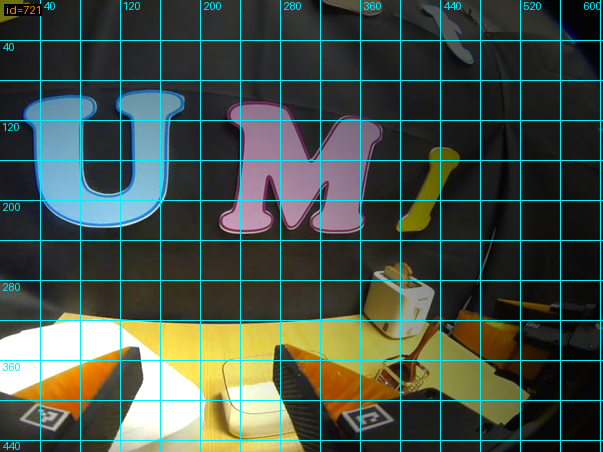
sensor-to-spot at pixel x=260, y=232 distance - 0.629 m
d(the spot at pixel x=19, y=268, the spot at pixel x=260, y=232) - 0.619 m
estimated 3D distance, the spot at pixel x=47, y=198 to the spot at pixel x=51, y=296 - 0.321 m
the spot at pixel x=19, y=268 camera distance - 0.429 m
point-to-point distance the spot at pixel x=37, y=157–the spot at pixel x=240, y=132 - 0.430 m
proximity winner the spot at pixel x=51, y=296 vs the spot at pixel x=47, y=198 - the spot at pixel x=47, y=198
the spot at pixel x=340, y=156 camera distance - 0.622 m
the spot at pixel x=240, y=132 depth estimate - 0.527 m
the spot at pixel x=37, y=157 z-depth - 0.367 m
